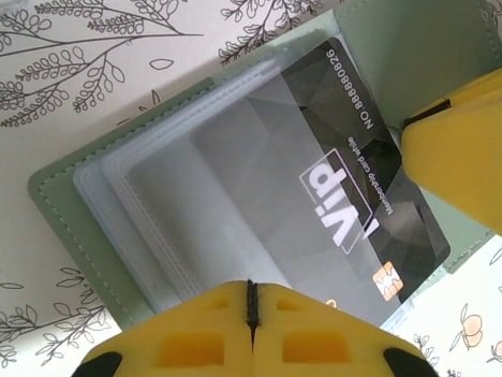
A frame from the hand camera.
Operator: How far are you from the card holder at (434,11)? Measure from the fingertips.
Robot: roughly 11.3 centimeters
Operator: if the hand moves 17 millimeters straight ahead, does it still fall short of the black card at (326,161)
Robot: yes
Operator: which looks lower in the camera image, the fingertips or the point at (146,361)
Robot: the point at (146,361)
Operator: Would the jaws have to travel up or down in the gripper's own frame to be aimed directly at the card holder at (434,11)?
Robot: up
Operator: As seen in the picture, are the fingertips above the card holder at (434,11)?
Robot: no
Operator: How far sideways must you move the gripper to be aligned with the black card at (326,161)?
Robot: right: 2.2 centimeters
